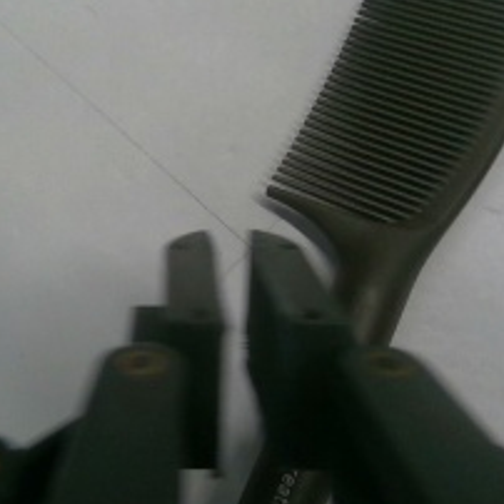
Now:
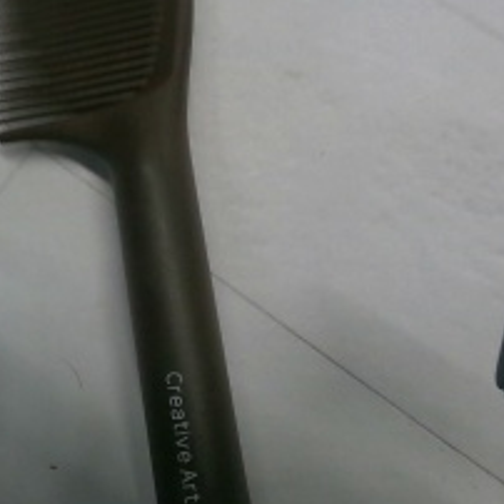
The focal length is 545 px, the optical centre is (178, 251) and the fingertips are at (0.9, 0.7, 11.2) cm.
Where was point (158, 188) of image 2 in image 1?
[370, 311]
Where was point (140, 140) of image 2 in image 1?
[376, 265]
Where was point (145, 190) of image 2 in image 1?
[360, 309]
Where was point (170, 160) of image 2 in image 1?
[389, 295]
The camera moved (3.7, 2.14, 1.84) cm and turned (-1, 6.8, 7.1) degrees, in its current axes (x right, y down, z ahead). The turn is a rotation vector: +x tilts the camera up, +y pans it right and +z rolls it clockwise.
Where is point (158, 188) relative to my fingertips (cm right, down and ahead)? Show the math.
In image 1: (370, 311)
Lens distortion: small
Corrected for the turn = (370, 311) rotated by (1, -6.8, -7.1) degrees = (305, 280)
Parallax in x = 305 - 158 = 147 px
Pixels from centre = 305 - 178 = 127 px
Depth = (focal length × move right - pixels from centre × move ahead) / parallax = (545 × 3.7 - 127 × 1.84) / 147 = (2016.5 - 233.68) / 147 = 1782.82 / 147 = 12.1 cm
Right of the camera = (x - centre x) × depth / focal length = (158 - 178) × 12.1 / 545 = -0.4 cm
Down from the camera = (y - centre y) × depth / focal length = (188 - 251) × 12.1 / 545 = -1.4 cm
From the fingertips = (right, down, depth) - fingertips = (-0.4, -1.4, 12.1) - (0.9, 0.7, 11.2) = (-1.3, -2.1, 0.9) cm
Would closing now pinch that exact spot? no
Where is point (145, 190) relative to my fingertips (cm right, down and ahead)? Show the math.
In image 1: (360, 309)
Lens distortion: small
Corrected for the turn = (360, 309) rotated by (1, -6.8, -7.1) degrees = (295, 279)
Parallax in x = 295 - 145 = 150 px
Pixels from centre = 295 - 178 = 117 px
Depth = (focal length × move right - pixels from centre × move ahead) / parallax = (545 × 3.7 - 117 × 1.84) / 150 = (2016.5 - 215.28) / 150 = 1801.22 / 150 = 12.0 cm
Right of the camera = (x - centre x) × depth / focal length = (145 - 178) × 12.0 / 545 = -0.7 cm
Down from the camera = (y - centre y) × depth / focal length = (190 - 251) × 12.0 / 545 = -1.3 cm
From the fingertips = (right, down, depth) - fingertips = (-0.7, -1.3, 12.0) - (0.9, 0.7, 11.2) = (-1.6, -2.0, 0.8) cm
Would closing now pinch that exact spot? maybe
